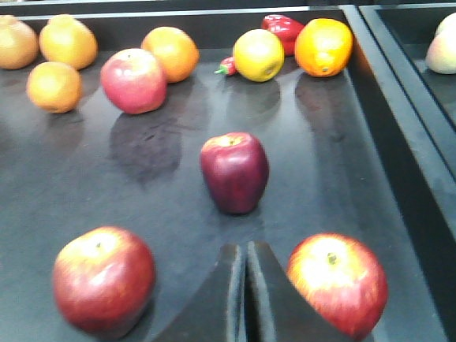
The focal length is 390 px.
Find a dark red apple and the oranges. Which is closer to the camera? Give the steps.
Dark red apple: at (234, 172), depth ≈ 39.2 cm
Oranges: at (172, 53), depth ≈ 65.4 cm
Comparison: 39.2 < 65.4
Answer: dark red apple
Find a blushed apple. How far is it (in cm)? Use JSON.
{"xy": [338, 282], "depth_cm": 27.5}
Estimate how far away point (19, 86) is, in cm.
72.8
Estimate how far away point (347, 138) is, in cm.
54.4
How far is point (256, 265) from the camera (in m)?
0.099
